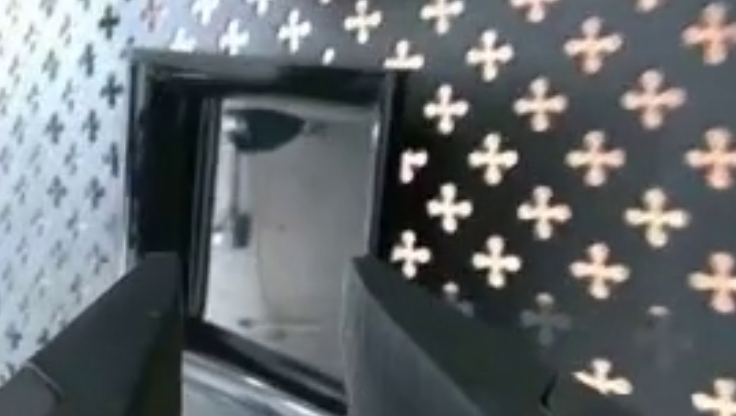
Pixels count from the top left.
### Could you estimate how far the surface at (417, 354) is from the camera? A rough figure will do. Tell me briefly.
The distance between the lens and the surface at (417, 354) is 0.08 m.

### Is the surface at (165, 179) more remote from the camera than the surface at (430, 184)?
Yes

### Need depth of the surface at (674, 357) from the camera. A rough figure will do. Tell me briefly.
The depth of the surface at (674, 357) is 0.13 m.

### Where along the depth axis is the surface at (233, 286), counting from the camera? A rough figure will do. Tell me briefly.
The z-distance from the camera to the surface at (233, 286) is 0.18 m.

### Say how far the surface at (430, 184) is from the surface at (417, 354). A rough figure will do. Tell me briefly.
Taking depth into account, the surface at (430, 184) and the surface at (417, 354) are 0.07 m apart.

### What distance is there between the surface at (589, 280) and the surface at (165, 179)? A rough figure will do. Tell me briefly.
Going straight from the surface at (589, 280) to the surface at (165, 179) covers 0.08 m.

